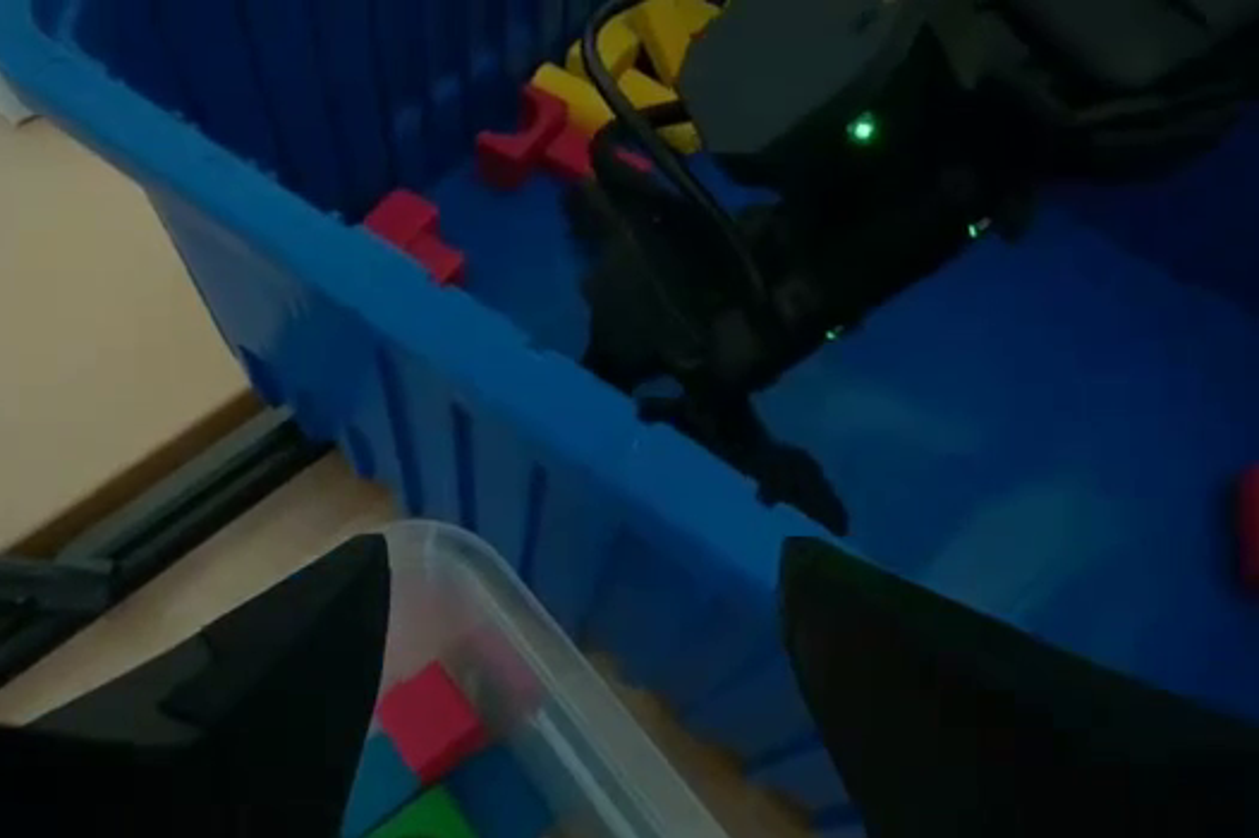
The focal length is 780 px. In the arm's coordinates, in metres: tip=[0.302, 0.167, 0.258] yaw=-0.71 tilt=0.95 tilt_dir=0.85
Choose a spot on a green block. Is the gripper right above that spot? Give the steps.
Green block: pixel (429, 822)
Where the gripper would land: (542, 820)
Error right in the picture ~ -0.043 m
Error up in the picture ~ -0.002 m
Picture right, in the arm's axes = (cos(yaw), sin(yaw)) = (cos(-0.71), sin(-0.71)) = (0.758, -0.652)
Picture up, in the arm's axes = (-sin(yaw), cos(yaw)) = (0.652, 0.758)
Move = error right * picture right + error up * picture up = -0.043 * (0.758, -0.652) + (-0.002) * (0.652, 0.758) = (-0.034, 0.027) m
Target = tip + move = (0.302, 0.167) + (-0.034, 0.027) = (0.268, 0.194) m
Distance to move = sqrt((-0.034)**2 + 0.027**2) = 0.043 m
Lined up (within 0.02 m)? 0.043 >= 0.02, so no
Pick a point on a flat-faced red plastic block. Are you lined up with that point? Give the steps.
Flat-faced red plastic block: pixel (429, 719)
Where the gripper would land: (542, 820)
Error right in the picture ~ -0.042 m
Error up in the picture ~ 0.029 m
Picture right, in the arm's axes = (cos(yaw), sin(yaw)) = (cos(-0.71), sin(-0.71)) = (0.758, -0.652)
Picture up, in the arm's axes = (-sin(yaw), cos(yaw)) = (0.652, 0.758)
Move = error right * picture right + error up * picture up = -0.042 * (0.758, -0.652) + 0.029 * (0.652, 0.758) = (-0.013, 0.049) m
Target = tip + move = (0.302, 0.167) + (-0.013, 0.049) = (0.289, 0.216) m
Distance to move = sqrt((-0.013)**2 + 0.049**2) = 0.051 m
Lined up (within 0.02 m)? 0.051 >= 0.02, so no
